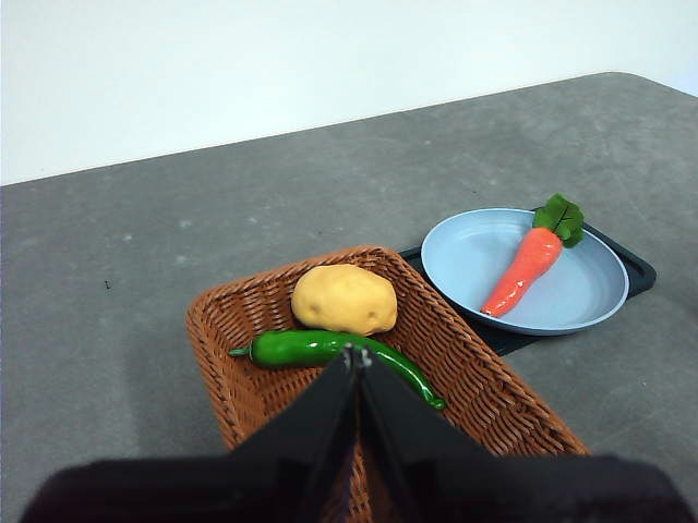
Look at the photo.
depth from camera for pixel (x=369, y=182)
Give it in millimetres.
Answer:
Approx. 699 millimetres.
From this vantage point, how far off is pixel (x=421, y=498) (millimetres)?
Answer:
Approx. 62 millimetres.
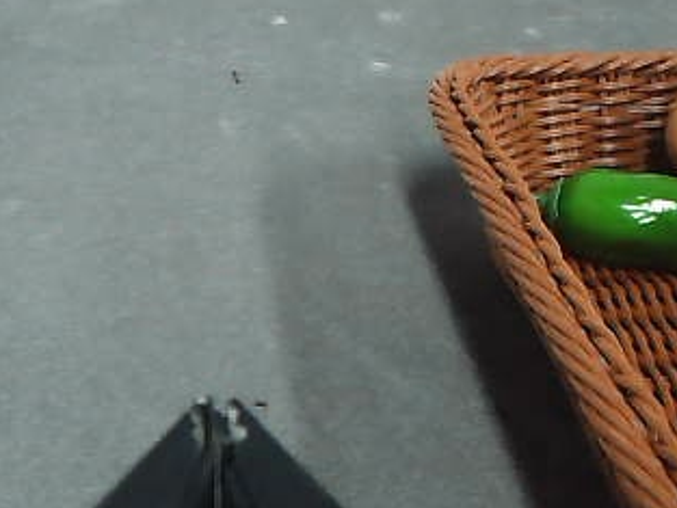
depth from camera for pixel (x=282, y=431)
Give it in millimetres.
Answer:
Approx. 299 millimetres.
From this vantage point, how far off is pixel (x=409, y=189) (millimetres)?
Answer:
Approx. 425 millimetres.
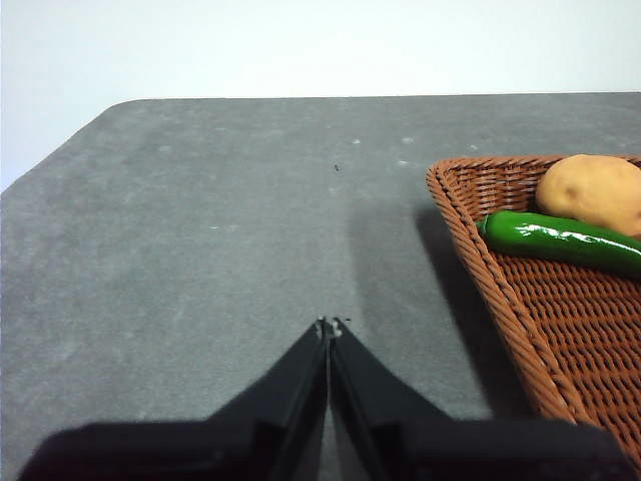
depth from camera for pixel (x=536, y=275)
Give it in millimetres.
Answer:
Approx. 326 millimetres.
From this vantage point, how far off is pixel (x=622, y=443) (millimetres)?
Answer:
Approx. 217 millimetres.
